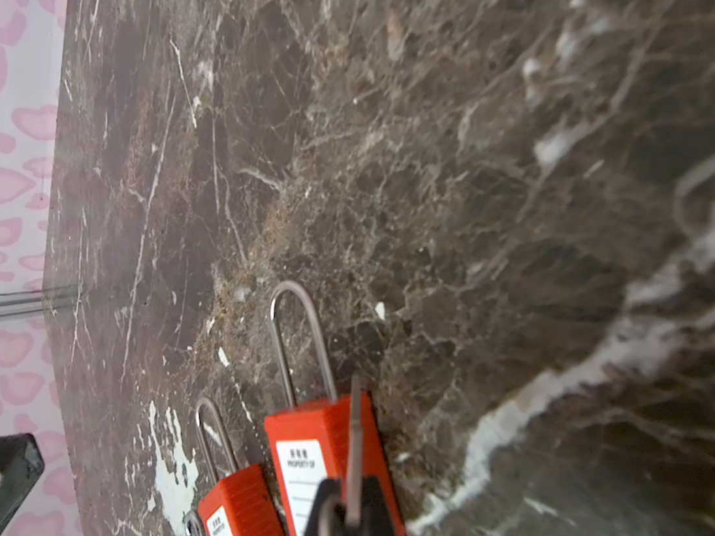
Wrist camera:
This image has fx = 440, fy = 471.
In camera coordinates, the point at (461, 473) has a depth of 0.12 meters.
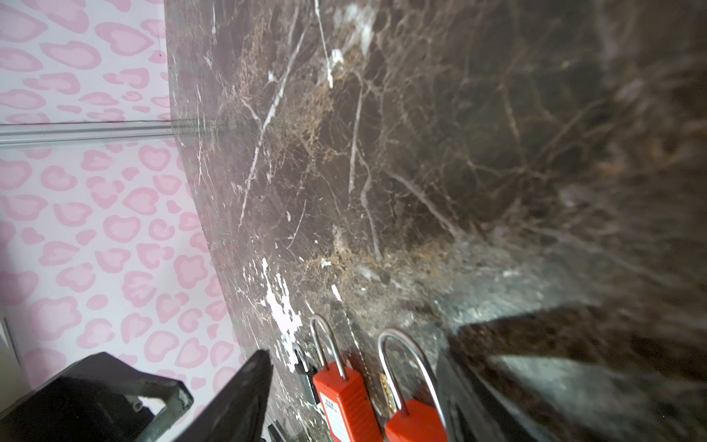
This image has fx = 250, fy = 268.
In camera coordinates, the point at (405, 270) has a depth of 0.11 meters.
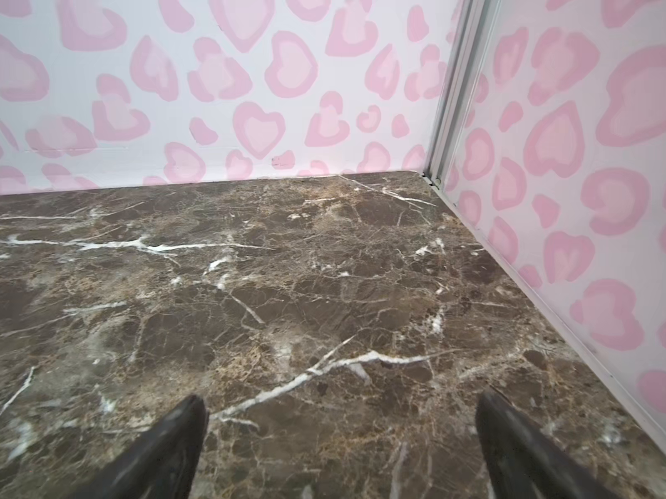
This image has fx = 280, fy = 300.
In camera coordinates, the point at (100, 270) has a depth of 0.27 meters.
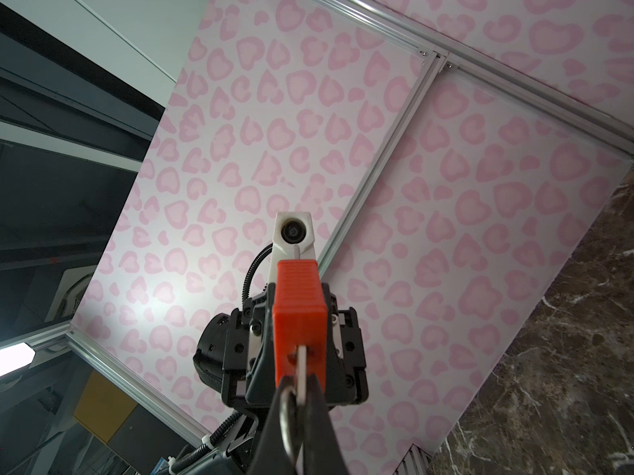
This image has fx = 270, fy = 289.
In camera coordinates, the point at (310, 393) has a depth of 0.08 meters.
